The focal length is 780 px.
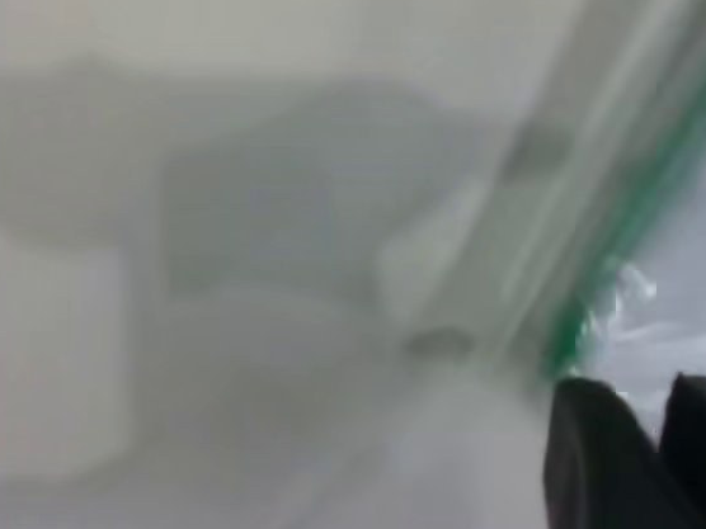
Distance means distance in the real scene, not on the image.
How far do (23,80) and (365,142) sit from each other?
2.70 inches

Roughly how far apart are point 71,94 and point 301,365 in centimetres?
7.3

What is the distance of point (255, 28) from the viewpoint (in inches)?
6.22

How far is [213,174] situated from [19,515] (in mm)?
80

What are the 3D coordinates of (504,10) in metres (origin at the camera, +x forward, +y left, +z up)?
(0.167, -0.032, 0.054)

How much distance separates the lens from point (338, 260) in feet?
0.551

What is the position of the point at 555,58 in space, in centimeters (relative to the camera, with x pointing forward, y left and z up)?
(17.1, -4.4, 4.5)

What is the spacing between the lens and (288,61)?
0.160 metres

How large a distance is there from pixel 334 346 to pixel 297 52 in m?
0.063

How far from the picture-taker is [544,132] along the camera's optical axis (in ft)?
0.565

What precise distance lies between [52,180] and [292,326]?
0.187ft

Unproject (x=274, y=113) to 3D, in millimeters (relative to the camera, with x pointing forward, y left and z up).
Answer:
(161, 16, 31)

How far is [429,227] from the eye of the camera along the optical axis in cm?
17.1

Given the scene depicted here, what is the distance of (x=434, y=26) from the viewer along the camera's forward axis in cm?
16.5

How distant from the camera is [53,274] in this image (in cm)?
15.5

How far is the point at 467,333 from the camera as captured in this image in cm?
17.6

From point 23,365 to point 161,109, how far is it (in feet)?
0.192

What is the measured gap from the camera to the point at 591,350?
183 mm
